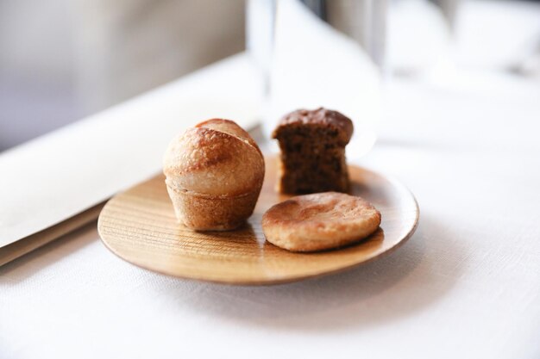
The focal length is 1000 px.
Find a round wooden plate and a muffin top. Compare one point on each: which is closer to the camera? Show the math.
Round wooden plate: at (245, 246), depth ≈ 44.3 cm
Muffin top: at (317, 122), depth ≈ 49.9 cm
Comparison: 44.3 < 49.9
Closer to the camera: round wooden plate
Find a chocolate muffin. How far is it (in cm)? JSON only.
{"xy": [313, 151], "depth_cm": 51.0}
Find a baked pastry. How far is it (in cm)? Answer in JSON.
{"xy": [319, 221], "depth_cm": 43.1}
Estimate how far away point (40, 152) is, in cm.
54.3
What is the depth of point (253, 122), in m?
0.631
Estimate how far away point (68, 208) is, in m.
0.488
